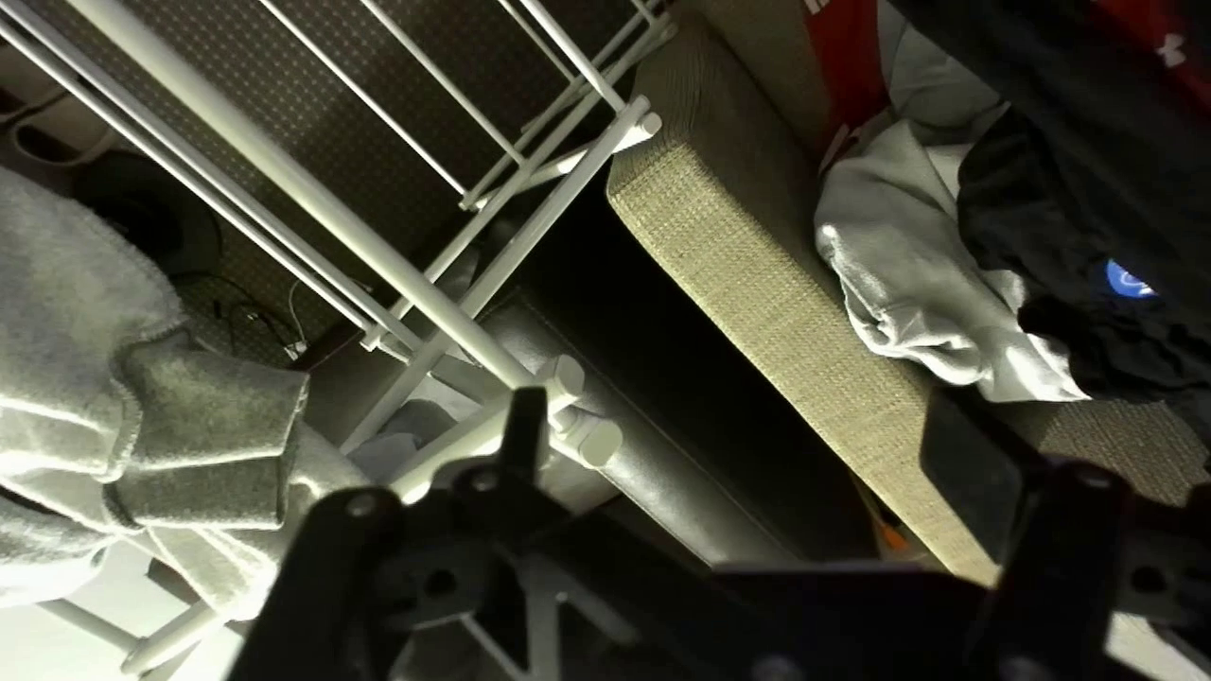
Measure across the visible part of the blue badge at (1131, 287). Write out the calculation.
Physical size ~ 3.5 cm
Endpoints: (1106, 270), (1145, 297)
Size in pixels = sqrt((1145 - 1106)**2 + (297 - 270)**2) = 47 px
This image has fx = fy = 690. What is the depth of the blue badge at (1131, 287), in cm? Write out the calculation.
Distance from the camera = focal length * physical size / size in pixels = 690 * 3.5 / 47 = 51.4 cm
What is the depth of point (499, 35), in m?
1.158
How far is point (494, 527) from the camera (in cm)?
10.4
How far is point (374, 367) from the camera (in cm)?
102.7
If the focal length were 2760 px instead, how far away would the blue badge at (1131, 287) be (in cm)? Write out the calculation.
Distance from the camera = focal length * physical size / size in pixels = 2760 * 3.5 / 47 = 205.5 cm
